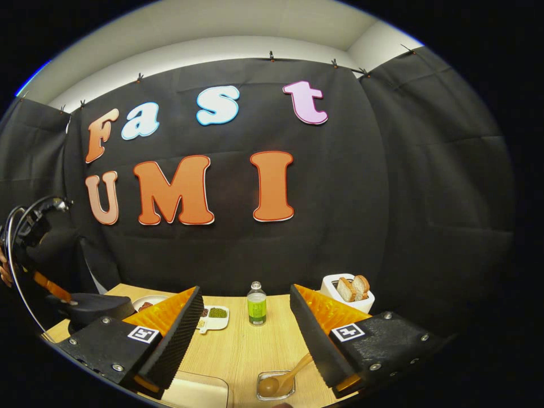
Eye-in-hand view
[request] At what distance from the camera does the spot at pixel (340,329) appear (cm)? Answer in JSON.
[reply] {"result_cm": 6.7}
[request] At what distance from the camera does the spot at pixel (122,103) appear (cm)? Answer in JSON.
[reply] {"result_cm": 52.5}
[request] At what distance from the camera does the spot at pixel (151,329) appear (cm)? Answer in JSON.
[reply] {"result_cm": 5.6}
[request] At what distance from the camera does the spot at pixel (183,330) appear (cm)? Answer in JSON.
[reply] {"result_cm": 7.6}
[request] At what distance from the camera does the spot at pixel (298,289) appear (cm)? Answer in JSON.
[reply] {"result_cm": 13.3}
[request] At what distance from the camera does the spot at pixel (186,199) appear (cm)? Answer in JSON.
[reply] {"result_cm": 64.0}
